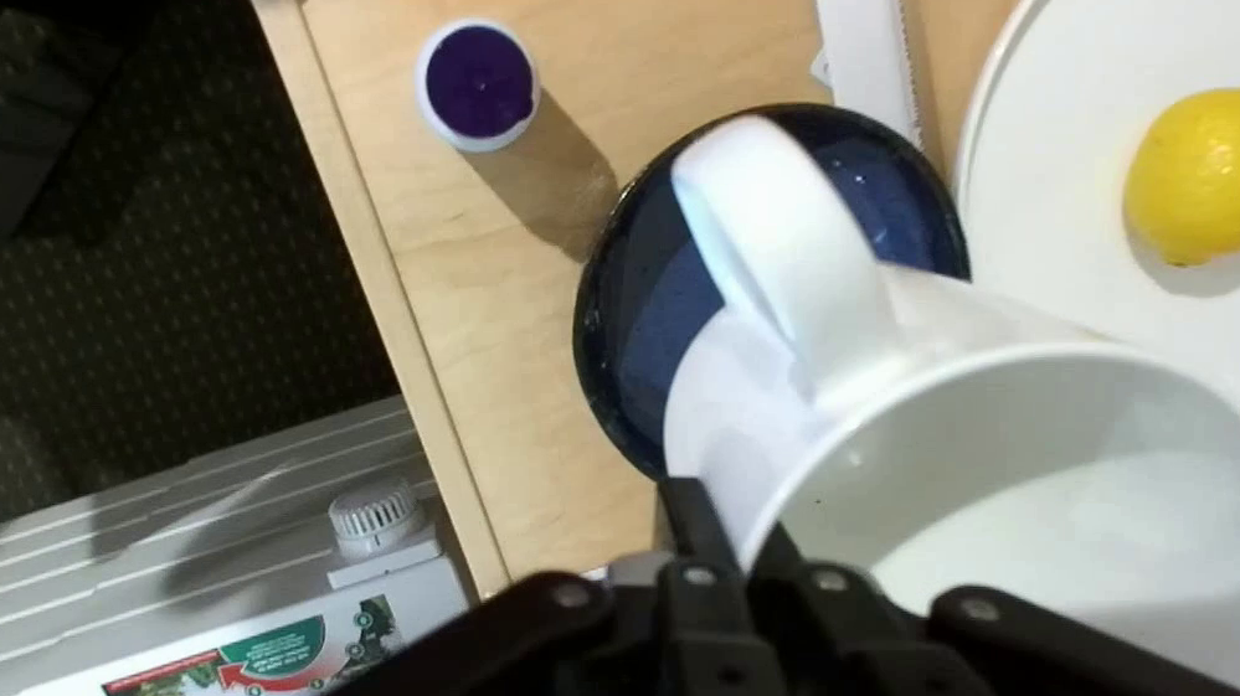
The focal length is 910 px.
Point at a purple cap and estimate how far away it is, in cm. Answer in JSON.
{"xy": [473, 70], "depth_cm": 33.6}
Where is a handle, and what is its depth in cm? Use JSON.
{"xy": [782, 243], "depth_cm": 14.6}
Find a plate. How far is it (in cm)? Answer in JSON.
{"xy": [1112, 49], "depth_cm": 40.9}
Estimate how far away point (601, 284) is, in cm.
43.4
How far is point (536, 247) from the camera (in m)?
0.47
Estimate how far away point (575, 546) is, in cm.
52.4
